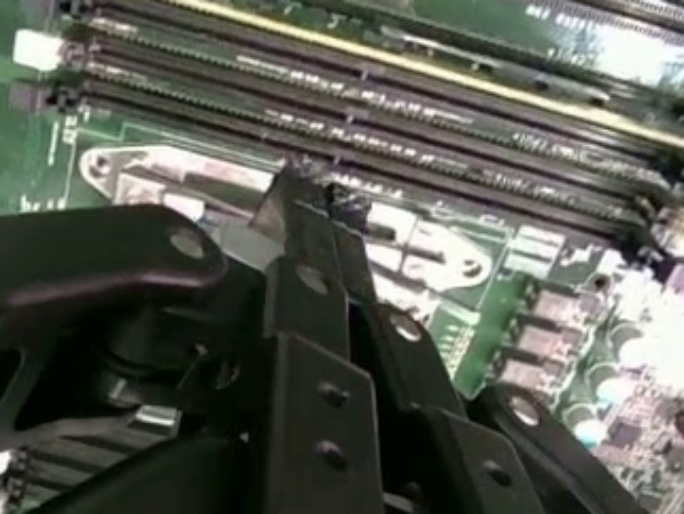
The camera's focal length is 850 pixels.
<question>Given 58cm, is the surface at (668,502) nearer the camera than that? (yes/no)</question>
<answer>yes</answer>
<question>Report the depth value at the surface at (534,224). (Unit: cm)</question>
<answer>The camera is 20.3cm from the surface at (534,224).</answer>
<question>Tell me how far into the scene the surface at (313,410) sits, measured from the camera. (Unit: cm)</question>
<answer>The surface at (313,410) sits about 8.7cm away.</answer>
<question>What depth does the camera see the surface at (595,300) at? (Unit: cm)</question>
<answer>21.8cm, roughly.</answer>
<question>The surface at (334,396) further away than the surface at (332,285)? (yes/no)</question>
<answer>no</answer>
